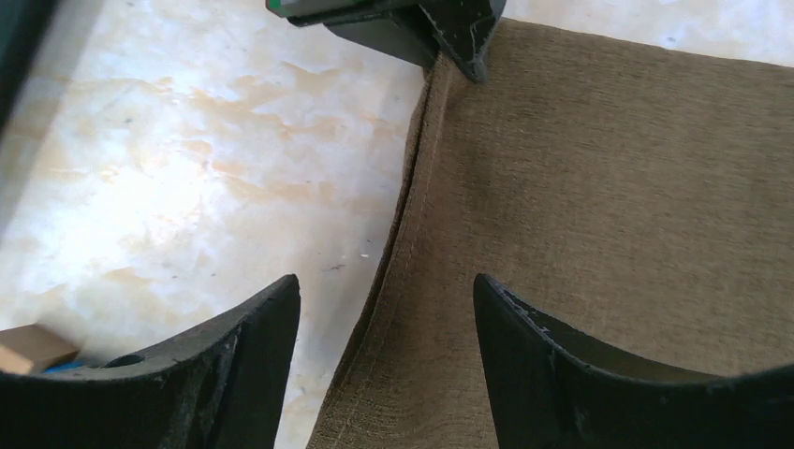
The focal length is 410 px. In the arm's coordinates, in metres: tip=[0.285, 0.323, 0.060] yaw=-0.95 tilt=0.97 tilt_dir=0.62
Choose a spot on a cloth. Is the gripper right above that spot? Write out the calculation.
Cloth: at (599, 186)
Spot straight below the gripper: (388, 280)
Offset right in the image ≈ 0.101 m
Offset up in the image ≈ 0.045 m
Image right, in the arm's axes = (cos(yaw), sin(yaw)) = (cos(-0.95), sin(-0.95)) = (0.582, -0.813)
Image up, in the arm's axes = (-sin(yaw), cos(yaw)) = (0.813, 0.582)
Move = offset right × image right + offset up × image up = 0.101 × (0.582, -0.813) + 0.045 × (0.813, 0.582) = (0.095, -0.056) m
Goal = tip + move = (0.285, 0.323) + (0.095, -0.056) = (0.380, 0.267) m
Distance to move = √(0.095² + (-0.056)²) = 0.110 m
Lined up (within 0.02 m)? 0.110 ≥ 0.02, so no
